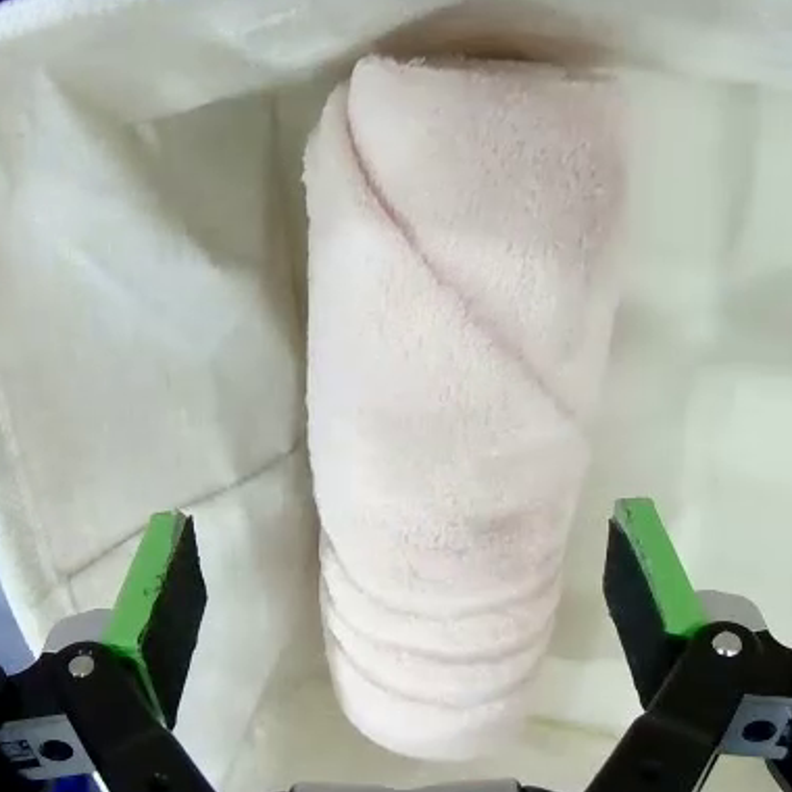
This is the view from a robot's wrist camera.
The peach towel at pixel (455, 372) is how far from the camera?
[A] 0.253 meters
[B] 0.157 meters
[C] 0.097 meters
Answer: B
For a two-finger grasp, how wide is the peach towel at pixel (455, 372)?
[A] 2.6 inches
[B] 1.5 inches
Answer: A
